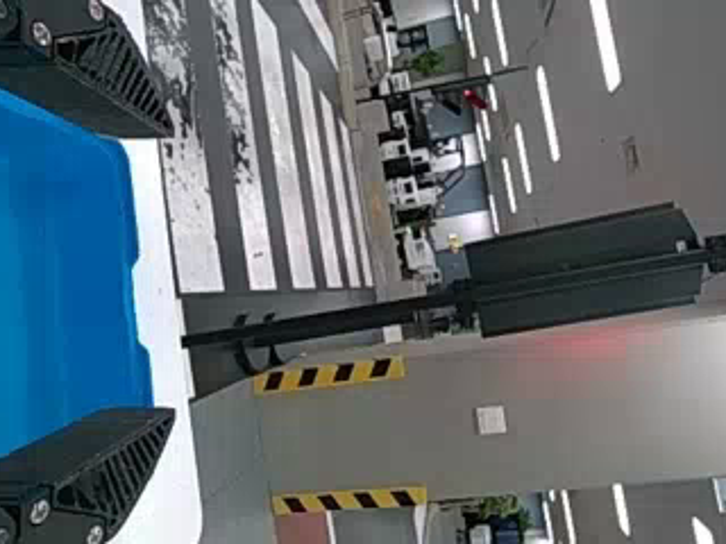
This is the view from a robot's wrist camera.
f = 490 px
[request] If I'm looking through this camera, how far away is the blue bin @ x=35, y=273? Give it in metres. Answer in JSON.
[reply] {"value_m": 0.440}
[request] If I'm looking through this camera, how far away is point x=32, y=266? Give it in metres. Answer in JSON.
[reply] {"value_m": 0.439}
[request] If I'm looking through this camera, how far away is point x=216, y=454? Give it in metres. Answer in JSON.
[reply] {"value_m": 2.113}
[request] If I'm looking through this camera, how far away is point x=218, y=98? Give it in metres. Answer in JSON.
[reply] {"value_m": 2.756}
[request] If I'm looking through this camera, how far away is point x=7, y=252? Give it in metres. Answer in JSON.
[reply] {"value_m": 0.415}
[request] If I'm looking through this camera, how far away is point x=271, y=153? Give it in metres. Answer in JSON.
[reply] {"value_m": 3.487}
